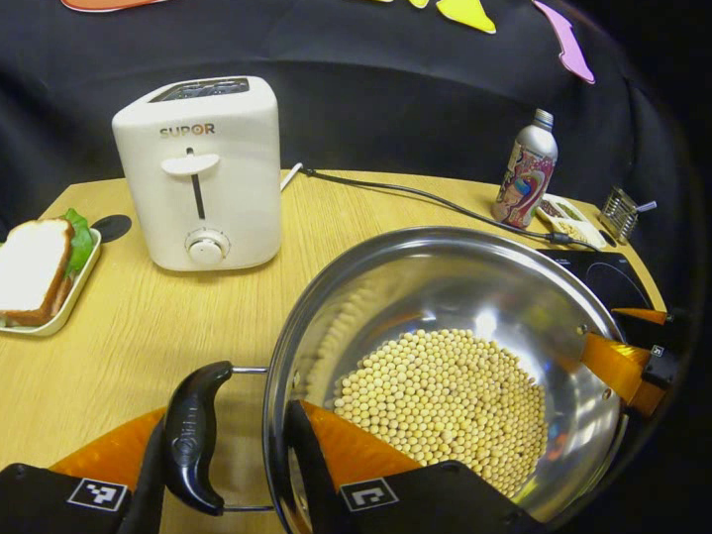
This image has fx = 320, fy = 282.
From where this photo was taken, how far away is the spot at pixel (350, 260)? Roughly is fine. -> 7 inches
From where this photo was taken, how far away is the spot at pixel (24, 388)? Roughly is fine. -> 4 inches
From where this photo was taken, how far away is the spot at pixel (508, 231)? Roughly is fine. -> 16 inches
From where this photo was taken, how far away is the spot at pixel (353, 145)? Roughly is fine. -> 21 inches
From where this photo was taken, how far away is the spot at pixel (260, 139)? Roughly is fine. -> 7 inches
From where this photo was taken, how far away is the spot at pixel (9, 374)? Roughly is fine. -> 4 inches
